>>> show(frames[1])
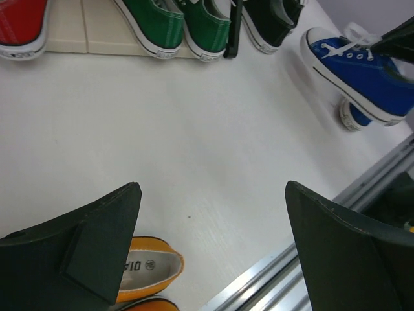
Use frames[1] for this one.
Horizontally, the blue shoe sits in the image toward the right.
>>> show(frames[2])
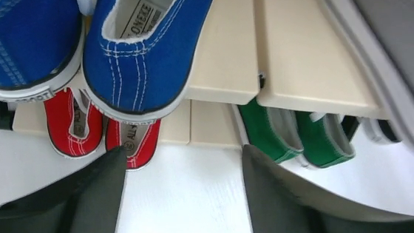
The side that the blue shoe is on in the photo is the left.
